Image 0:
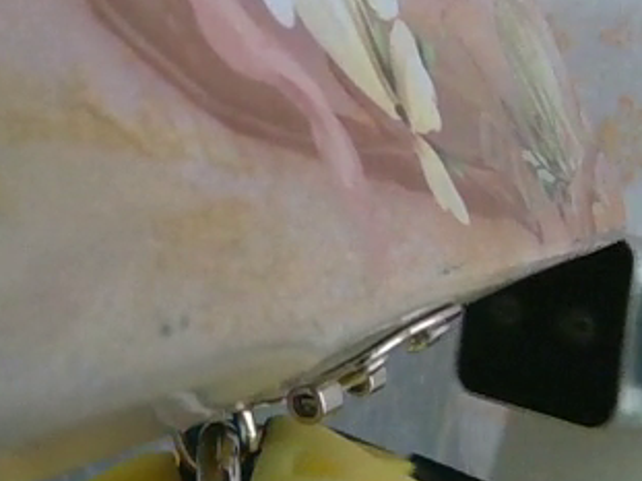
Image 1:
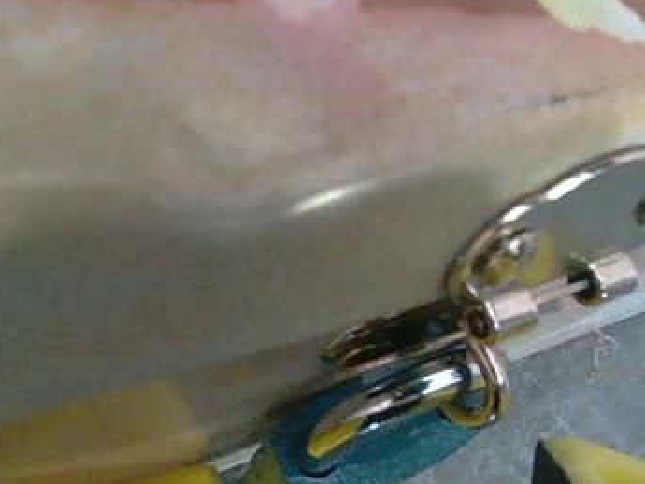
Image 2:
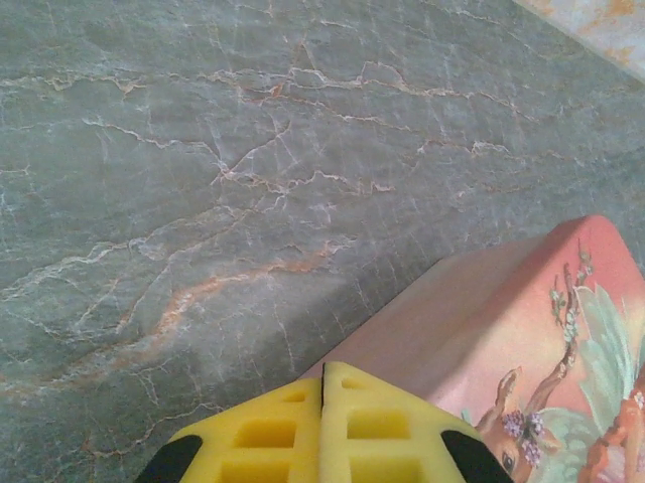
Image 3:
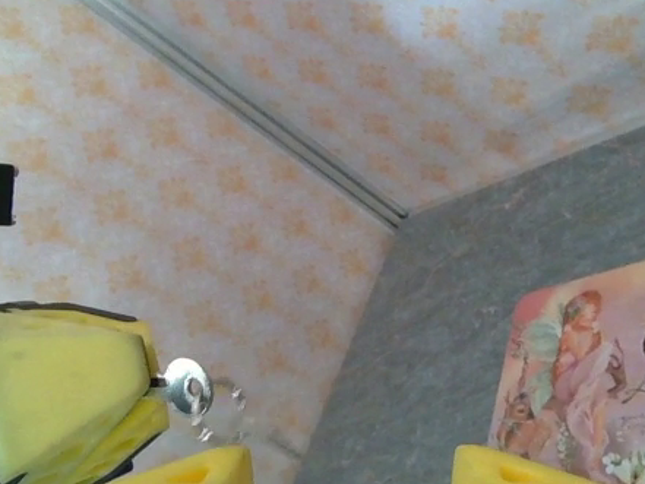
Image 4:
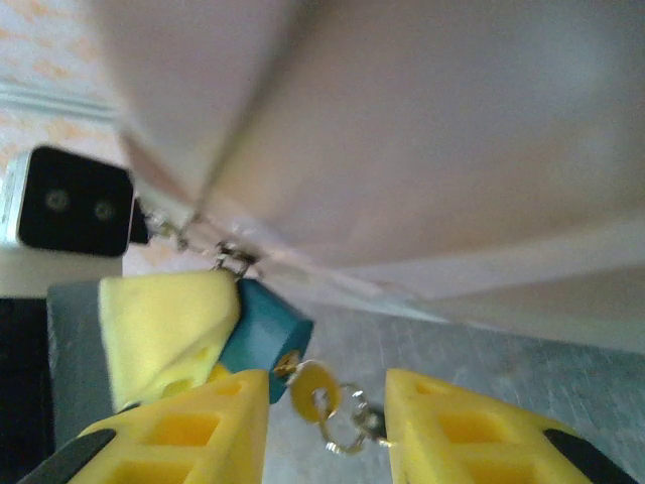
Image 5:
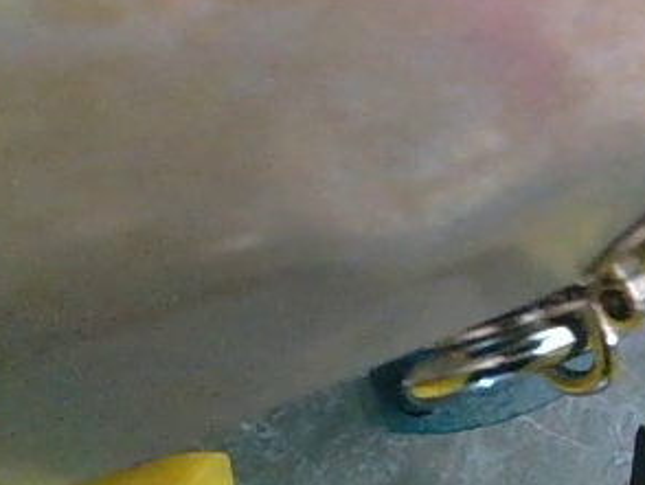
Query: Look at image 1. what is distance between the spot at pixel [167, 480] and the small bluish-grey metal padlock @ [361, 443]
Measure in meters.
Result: Around 0.021 metres.
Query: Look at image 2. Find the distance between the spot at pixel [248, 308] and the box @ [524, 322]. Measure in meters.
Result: I get 0.105 metres.
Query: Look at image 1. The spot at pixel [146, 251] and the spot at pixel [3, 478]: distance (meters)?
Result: 0.031 metres or so.
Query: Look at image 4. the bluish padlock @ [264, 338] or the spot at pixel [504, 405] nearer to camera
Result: The nearer one is the spot at pixel [504, 405].
